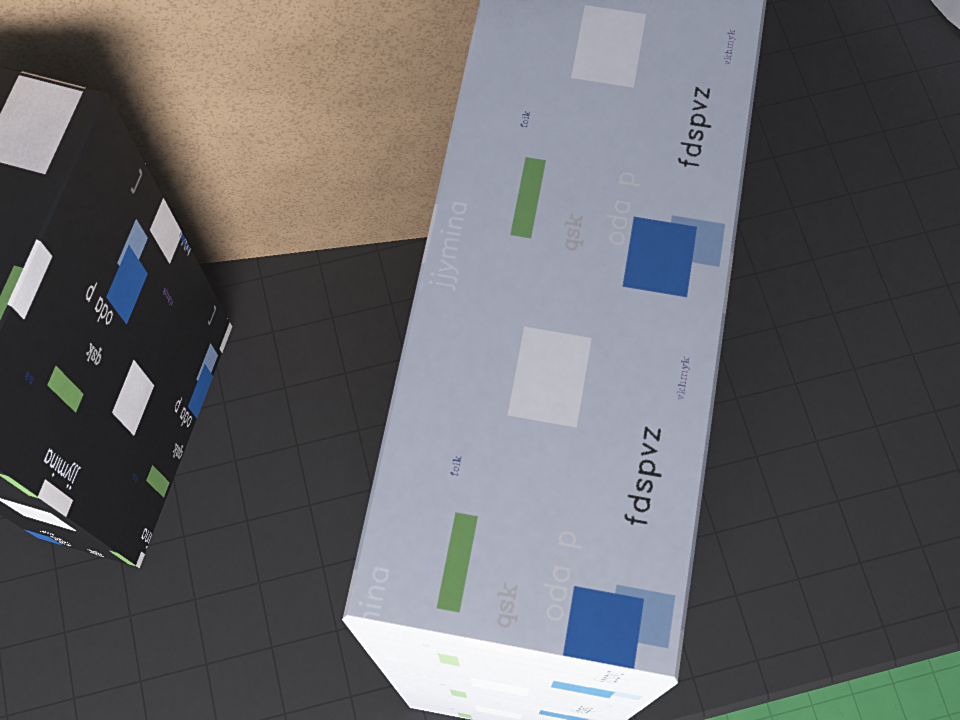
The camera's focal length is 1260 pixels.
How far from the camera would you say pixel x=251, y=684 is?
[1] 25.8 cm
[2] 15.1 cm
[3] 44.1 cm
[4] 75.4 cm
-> 3
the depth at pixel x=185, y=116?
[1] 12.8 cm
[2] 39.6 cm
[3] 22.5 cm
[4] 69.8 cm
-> 2
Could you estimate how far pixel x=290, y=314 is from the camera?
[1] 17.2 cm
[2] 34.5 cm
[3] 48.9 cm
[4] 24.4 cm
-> 3
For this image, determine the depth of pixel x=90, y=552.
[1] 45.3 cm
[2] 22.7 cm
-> 1
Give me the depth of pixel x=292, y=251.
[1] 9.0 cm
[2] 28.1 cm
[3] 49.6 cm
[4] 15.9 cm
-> 3
